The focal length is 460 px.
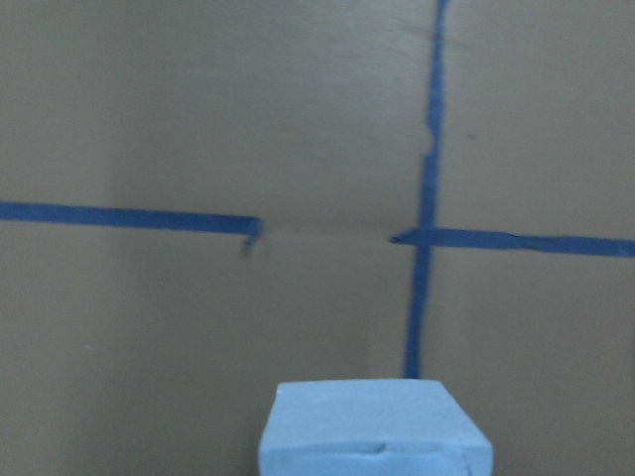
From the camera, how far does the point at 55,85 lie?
0.243 metres

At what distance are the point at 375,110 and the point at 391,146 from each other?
21 mm

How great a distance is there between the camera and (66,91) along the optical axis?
0.799 feet

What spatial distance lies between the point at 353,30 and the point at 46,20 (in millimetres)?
165

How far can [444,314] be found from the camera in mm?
250

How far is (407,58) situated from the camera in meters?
0.253

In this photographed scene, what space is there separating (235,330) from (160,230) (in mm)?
67

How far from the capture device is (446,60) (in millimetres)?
253

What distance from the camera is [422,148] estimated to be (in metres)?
0.252

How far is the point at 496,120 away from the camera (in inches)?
9.99

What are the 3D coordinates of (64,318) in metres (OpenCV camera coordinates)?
(-0.133, 0.043, 0.241)

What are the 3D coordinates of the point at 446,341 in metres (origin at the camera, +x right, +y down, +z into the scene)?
(0.070, 0.057, 0.249)

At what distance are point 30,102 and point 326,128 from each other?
0.158 m

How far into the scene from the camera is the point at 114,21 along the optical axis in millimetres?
246

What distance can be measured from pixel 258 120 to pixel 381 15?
0.294 feet

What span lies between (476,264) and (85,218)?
0.211m

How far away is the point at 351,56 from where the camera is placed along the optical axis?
0.824 feet

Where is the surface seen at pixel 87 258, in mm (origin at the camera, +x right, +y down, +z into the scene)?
(-122, 12, 242)
